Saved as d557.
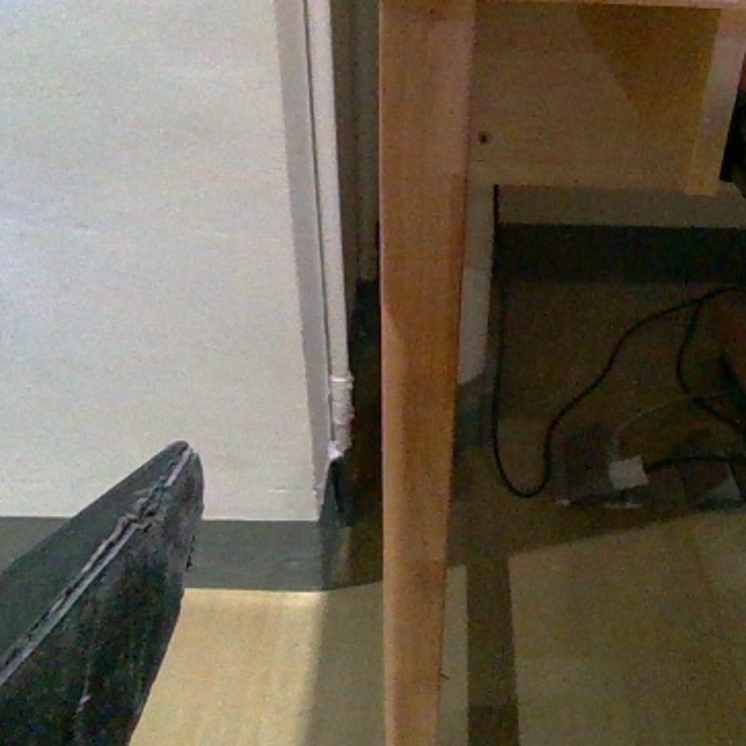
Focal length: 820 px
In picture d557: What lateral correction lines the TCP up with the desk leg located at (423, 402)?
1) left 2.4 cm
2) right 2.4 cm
1
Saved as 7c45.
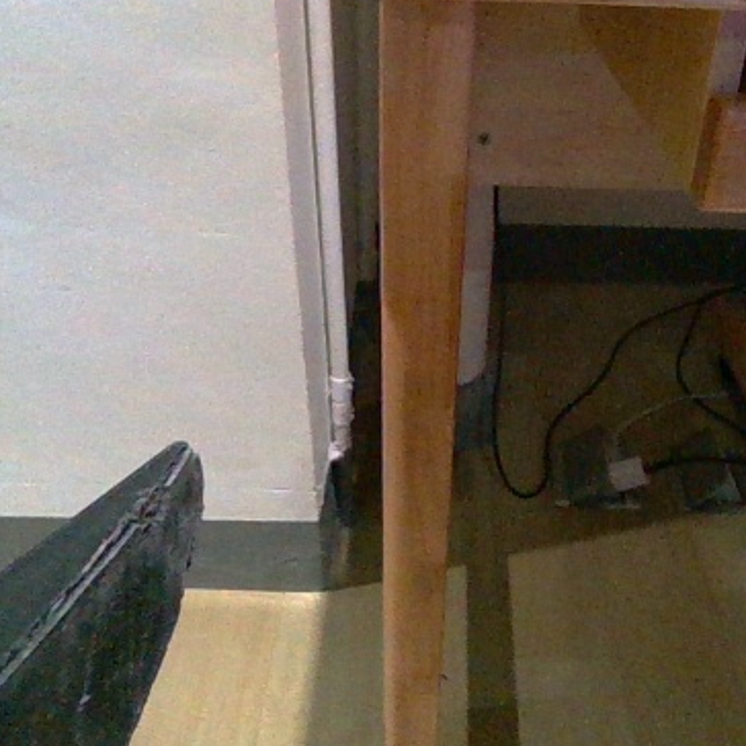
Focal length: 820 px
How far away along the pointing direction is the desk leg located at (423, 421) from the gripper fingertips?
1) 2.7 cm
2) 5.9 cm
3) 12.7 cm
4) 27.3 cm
4
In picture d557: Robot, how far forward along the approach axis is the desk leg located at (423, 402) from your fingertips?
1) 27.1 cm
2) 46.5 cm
1
